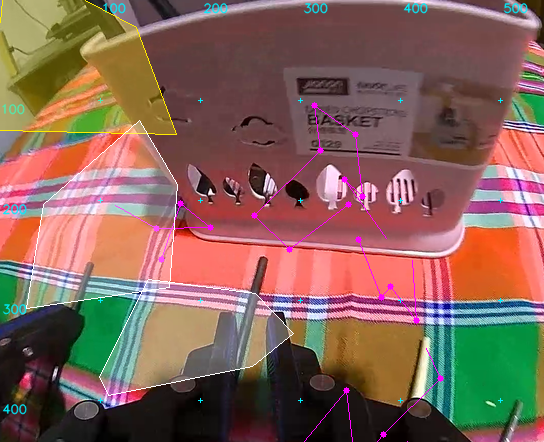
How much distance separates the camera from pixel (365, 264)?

13.7 centimeters

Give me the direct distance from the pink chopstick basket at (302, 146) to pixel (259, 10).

5.0 centimeters

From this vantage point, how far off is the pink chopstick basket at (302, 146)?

10.5 centimeters

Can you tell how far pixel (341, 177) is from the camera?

12.0 centimeters

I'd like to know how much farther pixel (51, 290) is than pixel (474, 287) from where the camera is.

3.9 centimeters

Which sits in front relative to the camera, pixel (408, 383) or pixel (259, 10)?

pixel (259, 10)

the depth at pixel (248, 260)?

14.9 centimeters

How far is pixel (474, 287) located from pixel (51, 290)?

23.3 centimeters

